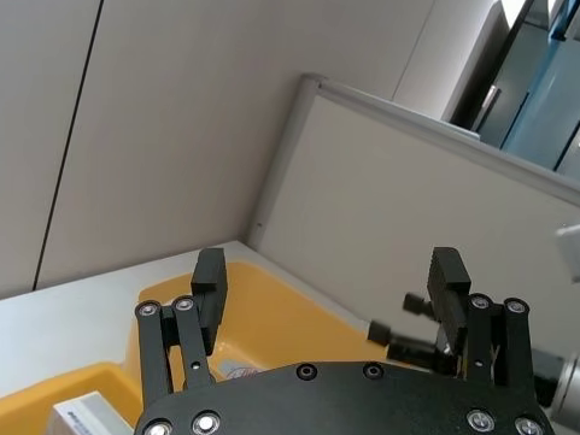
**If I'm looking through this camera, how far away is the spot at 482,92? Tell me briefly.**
Roughly 2.151 m from the viewpoint.

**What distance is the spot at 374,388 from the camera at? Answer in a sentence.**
That's 0.117 m.

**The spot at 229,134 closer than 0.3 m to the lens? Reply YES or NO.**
NO

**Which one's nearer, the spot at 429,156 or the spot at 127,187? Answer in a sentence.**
The spot at 127,187 is nearer the lens.

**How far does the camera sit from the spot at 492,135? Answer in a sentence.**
The depth is 3.033 m.

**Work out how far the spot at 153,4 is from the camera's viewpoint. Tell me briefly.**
Close to 0.540 m.

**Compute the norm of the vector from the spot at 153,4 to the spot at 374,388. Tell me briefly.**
Approximately 0.540 m.

